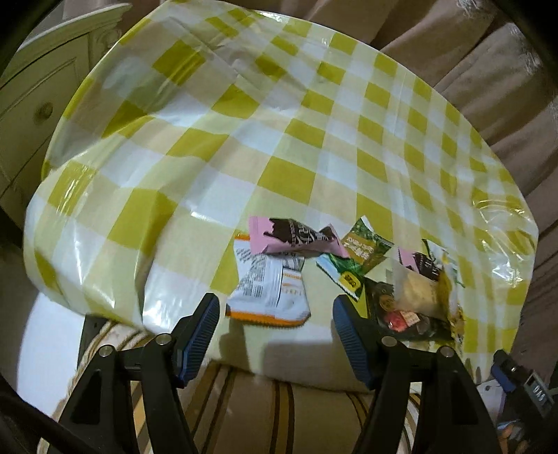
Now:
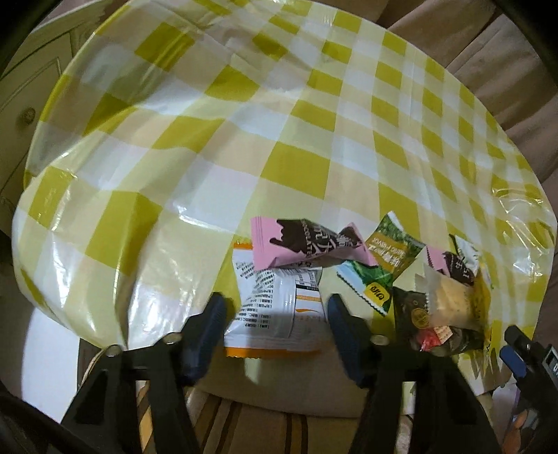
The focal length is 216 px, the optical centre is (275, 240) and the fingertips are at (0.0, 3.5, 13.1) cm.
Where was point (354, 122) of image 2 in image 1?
[341, 139]
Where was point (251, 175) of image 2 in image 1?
[249, 182]
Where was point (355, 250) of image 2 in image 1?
[330, 244]
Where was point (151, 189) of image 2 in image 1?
[168, 189]
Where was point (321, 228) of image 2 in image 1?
[304, 226]
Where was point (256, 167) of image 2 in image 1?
[254, 176]
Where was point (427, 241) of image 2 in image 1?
[399, 243]
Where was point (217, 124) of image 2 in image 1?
[223, 139]
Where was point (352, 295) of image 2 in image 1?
[328, 281]
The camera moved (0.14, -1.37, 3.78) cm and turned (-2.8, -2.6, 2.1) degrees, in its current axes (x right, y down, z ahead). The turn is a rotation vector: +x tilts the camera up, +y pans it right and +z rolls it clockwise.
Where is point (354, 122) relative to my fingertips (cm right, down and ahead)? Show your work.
In image 1: (341, 139)
Lens distortion: too large to triangulate
Estimated depth ≈ 24.7 cm
Right of the camera ≈ 10.8 cm
Down from the camera ≈ -16.2 cm
From the fingertips = (right, down, depth) − fingertips = (10.8, -16.2, 24.7) − (0.0, 3.5, 13.1) = (10.8, -19.7, 11.6) cm
Between the fingers? no
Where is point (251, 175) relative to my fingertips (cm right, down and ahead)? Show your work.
In image 1: (249, 182)
Lens distortion: small
Corrected for the turn = (249, 182) rotated by (2.8, 2.6, -2.1) degrees = (256, 172)
Parallax in x = 256 − 251 = 5 px, too small to triangulate
Estimated depth ≈ 16.8 cm
Right of the camera ≈ -2.0 cm
Down from the camera ≈ -5.3 cm
From the fingertips = (right, down, depth) − fingertips = (-2.0, -5.3, 16.8) − (0.0, 3.5, 13.1) = (-2.0, -8.8, 3.7) cm
Between the fingers? no
